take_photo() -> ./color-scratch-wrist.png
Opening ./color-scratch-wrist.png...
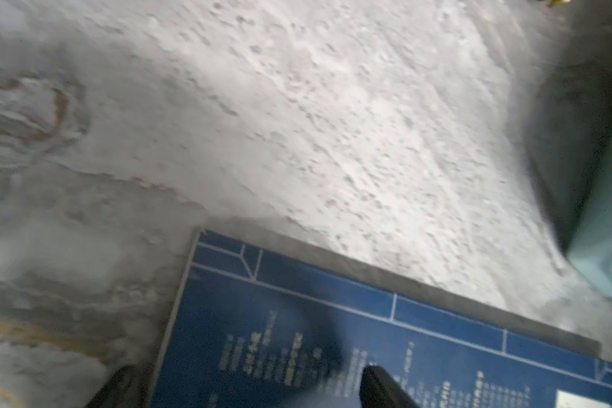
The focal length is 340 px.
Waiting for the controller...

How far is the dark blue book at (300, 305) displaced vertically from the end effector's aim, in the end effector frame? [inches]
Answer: 0.7 inches up.
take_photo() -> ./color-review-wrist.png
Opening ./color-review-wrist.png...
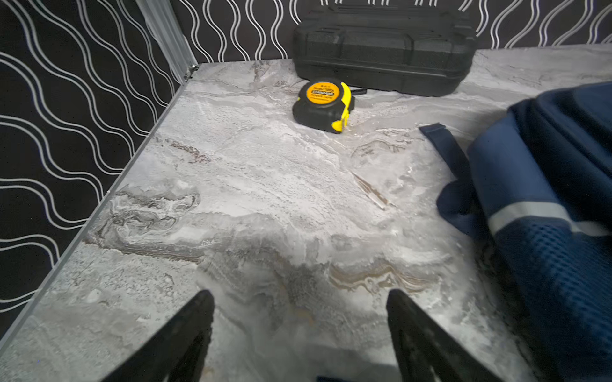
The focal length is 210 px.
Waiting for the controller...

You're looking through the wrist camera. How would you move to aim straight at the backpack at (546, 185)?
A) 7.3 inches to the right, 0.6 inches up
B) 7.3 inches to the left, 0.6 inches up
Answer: A
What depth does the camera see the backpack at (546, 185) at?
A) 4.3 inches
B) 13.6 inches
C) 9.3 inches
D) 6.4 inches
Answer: D
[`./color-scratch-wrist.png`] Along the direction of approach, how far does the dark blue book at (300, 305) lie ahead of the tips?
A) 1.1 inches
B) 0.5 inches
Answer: B
